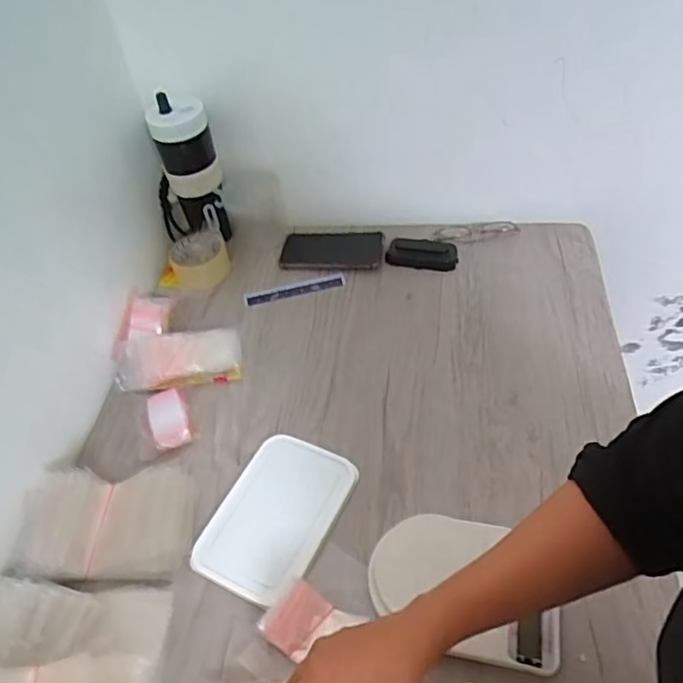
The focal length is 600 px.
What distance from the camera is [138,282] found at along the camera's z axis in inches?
45.31

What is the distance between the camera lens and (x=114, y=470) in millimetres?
747

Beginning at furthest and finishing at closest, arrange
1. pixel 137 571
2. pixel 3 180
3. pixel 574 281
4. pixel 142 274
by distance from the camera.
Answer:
pixel 142 274
pixel 3 180
pixel 574 281
pixel 137 571

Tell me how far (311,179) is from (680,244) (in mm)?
624

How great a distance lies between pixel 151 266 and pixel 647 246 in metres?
0.882

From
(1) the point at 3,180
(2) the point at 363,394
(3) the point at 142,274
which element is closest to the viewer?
(2) the point at 363,394

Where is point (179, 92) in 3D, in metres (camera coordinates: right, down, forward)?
(-0.225, -0.345, 0.834)

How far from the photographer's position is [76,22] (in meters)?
0.778

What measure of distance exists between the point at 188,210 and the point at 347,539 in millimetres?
563

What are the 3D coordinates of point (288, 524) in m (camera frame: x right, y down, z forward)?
(-0.058, 0.203, 0.667)

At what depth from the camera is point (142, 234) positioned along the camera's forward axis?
1.090m

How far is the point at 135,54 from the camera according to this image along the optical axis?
2.621ft

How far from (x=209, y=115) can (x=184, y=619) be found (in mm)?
656

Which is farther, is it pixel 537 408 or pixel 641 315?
pixel 641 315

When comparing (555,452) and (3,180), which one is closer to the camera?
(555,452)

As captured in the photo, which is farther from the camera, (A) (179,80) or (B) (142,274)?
(B) (142,274)

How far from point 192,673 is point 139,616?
79mm

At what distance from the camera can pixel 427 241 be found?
92.7 cm

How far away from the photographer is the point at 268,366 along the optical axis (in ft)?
2.672

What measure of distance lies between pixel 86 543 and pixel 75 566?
2.6 cm

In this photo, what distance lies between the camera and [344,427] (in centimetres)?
74.5

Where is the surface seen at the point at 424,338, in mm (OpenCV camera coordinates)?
(113, -4, 822)

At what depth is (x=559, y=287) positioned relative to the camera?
862 mm
